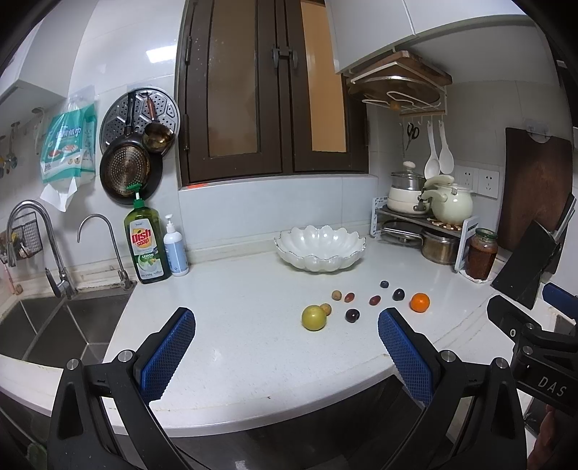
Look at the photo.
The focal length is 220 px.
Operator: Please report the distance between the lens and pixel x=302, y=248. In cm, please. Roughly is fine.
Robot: 77 centimeters, roughly.
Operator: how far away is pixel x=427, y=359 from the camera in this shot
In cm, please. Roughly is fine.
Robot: The camera is 7 centimeters from pixel x=427, y=359.
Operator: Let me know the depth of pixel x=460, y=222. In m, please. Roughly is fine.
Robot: Close to 0.55 meters.
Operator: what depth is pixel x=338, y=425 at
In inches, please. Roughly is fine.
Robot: I'd estimate 12 inches.
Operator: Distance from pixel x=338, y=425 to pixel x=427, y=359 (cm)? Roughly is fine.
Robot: The distance is about 38 centimeters.
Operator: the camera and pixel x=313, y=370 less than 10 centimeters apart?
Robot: No.
